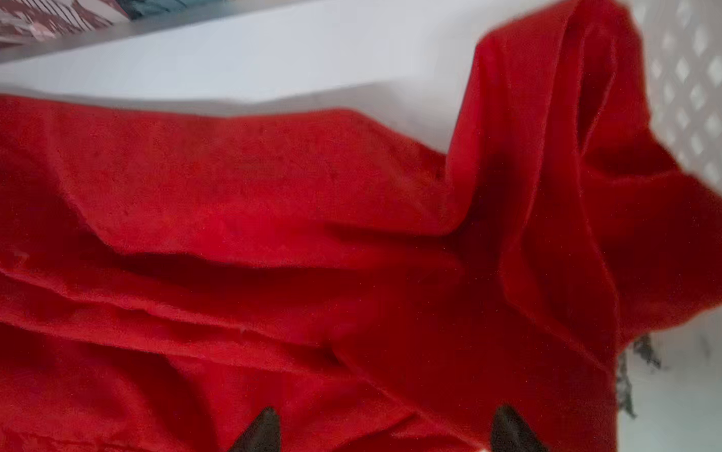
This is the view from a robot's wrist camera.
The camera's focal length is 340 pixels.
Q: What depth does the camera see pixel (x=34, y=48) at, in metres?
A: 0.319m
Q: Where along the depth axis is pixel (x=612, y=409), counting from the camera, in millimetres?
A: 128mm
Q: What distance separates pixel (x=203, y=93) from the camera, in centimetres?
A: 23.8cm
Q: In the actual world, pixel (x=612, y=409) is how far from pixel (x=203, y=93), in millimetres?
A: 276mm
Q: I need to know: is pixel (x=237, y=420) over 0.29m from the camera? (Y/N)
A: N
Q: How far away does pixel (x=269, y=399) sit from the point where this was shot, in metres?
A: 0.168m
